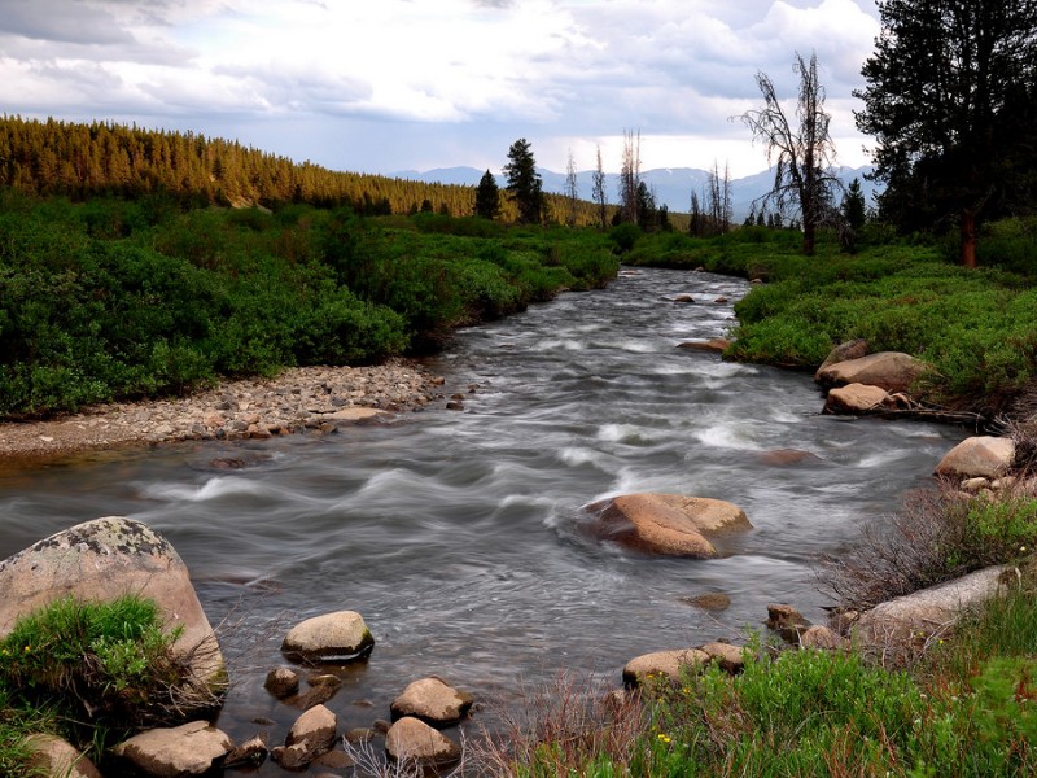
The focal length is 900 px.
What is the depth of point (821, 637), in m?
5.50
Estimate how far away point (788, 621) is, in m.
6.57
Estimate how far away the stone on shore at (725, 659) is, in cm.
555.9
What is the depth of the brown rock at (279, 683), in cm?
559.4
